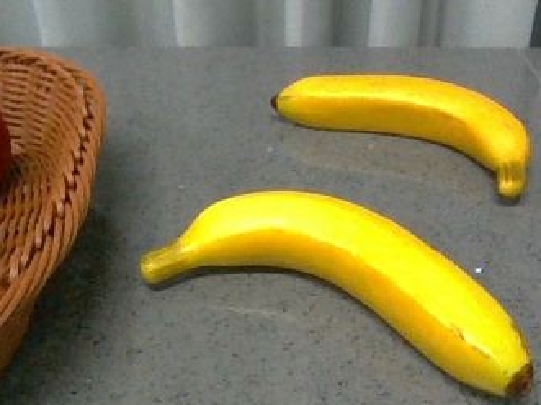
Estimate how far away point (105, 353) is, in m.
0.301
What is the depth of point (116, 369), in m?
0.293
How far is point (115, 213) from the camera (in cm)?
40.5
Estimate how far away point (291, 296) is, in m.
0.333
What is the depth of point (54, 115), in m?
0.410
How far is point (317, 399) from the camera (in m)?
0.278
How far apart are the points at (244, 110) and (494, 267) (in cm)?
24.9
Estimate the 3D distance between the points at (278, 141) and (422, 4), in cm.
27.9
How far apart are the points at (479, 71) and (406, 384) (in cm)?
38.6
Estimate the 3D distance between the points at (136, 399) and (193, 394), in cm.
2.5
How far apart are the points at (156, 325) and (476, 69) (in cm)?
41.1
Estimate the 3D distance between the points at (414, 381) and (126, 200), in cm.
22.0
